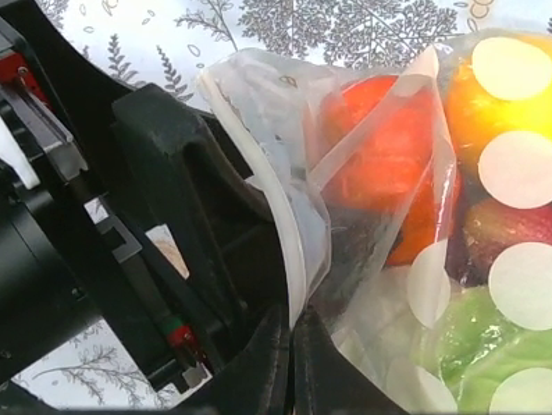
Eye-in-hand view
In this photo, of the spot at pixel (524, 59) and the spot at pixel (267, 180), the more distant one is the spot at pixel (524, 59).
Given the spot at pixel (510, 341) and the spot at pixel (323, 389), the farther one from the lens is the spot at pixel (510, 341).
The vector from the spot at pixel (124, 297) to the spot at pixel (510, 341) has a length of 11.8 centimetres.
